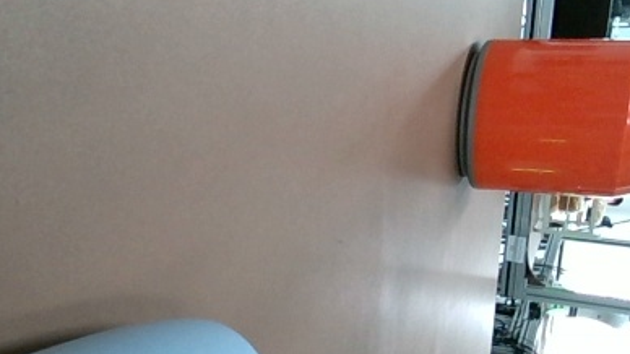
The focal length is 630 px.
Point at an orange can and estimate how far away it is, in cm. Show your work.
Location: (562, 116)
Opposite edges: (561, 191), (570, 39)
Span in the image = sqrt((570 - 561)^2 + (191 - 39)^2) = 152 px
Real span: about 16.7 cm
Depth = focal length * real span / span in the image = 630 * 16.7 / 152 = 69.2 cm
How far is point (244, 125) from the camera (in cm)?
29.2
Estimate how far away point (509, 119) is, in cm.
68.8
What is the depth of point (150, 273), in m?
0.242
